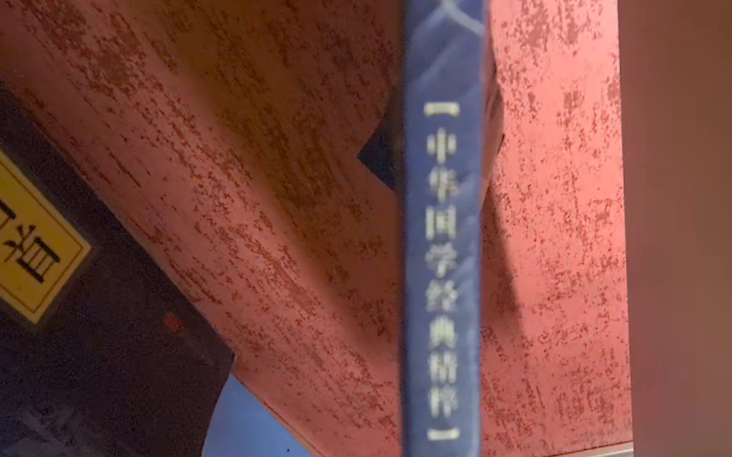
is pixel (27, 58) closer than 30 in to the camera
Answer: Yes
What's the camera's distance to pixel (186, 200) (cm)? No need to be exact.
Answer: Roughly 45 cm
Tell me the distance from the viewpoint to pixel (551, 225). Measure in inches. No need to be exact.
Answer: Roughly 17 in
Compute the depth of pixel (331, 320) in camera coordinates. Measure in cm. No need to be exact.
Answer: Roughly 55 cm
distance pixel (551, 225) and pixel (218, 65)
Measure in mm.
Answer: Roughly 278 mm
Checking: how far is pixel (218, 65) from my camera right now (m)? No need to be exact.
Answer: Roughly 0.37 m
